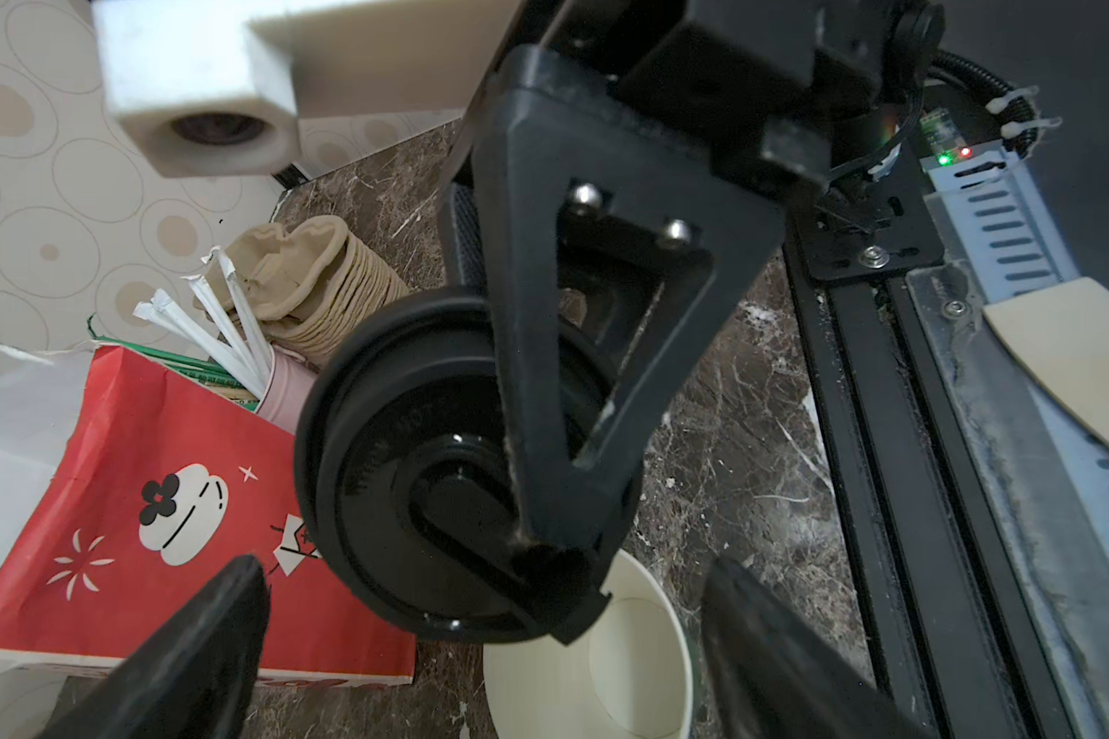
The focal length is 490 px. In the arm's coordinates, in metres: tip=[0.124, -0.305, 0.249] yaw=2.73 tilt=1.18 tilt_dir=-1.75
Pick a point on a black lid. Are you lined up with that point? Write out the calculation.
Black lid: pixel (442, 473)
Where the gripper would land if lowered vertically: (547, 601)
Offset right in the image ≈ -0.009 m
Offset up in the image ≈ 0.021 m
Image right, in the arm's axes = (cos(yaw), sin(yaw)) = (cos(2.73), sin(2.73)) = (-0.916, 0.400)
Image up, in the arm's axes = (-sin(yaw), cos(yaw)) = (-0.400, -0.916)
Move = offset right × image right + offset up × image up = -0.009 × (-0.916, 0.400) + 0.021 × (-0.400, -0.916) = (0.000, -0.023) m
New position = tip + move = (0.124, -0.305) + (0.000, -0.023) = (0.124, -0.328) m
Length of the move = √(0.000² + (-0.023)²) = 0.023 m
Lined up (within 0.02 m)? 0.023 ≥ 0.02, so no
